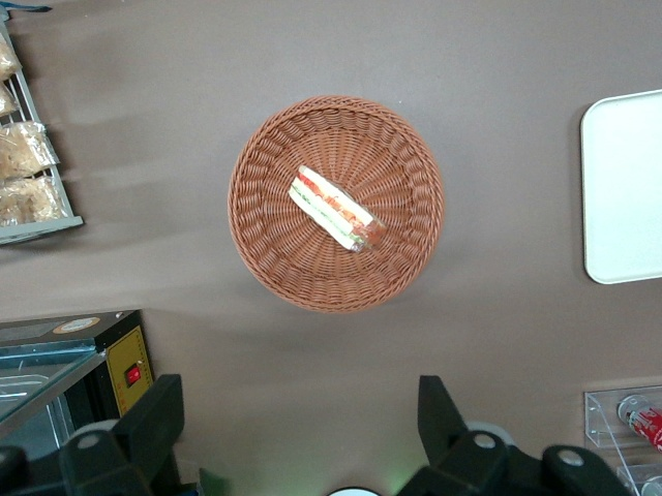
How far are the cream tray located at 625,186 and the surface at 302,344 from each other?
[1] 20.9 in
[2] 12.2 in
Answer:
[1] 20.9 in
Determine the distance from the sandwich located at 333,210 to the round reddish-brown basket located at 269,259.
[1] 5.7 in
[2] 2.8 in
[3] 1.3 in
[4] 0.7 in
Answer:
[1] 5.7 in
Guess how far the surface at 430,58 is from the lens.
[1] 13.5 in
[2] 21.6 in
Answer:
[2] 21.6 in
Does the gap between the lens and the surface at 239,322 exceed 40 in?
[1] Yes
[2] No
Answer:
[2] No
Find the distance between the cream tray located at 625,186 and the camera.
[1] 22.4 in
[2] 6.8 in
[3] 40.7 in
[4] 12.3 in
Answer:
[1] 22.4 in
